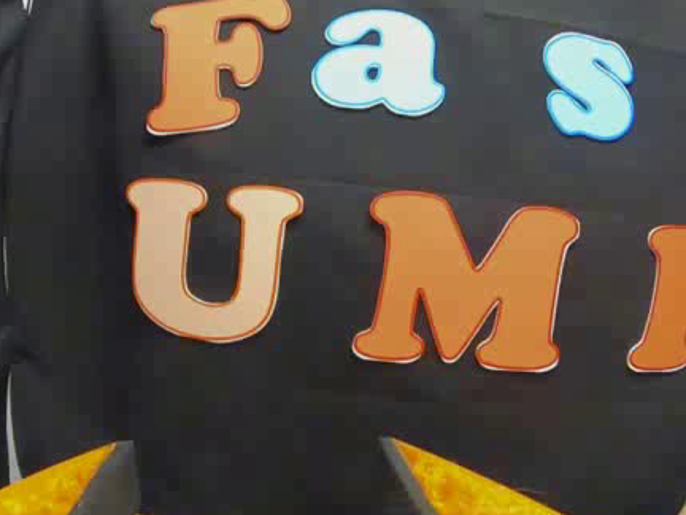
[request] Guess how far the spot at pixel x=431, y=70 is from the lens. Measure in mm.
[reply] 813
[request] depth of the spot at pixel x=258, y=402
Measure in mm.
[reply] 841
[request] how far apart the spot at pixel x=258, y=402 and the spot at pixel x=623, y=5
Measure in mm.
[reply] 1125
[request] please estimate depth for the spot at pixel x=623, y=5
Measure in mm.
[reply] 793
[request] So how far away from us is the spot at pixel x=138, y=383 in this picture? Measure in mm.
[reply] 860
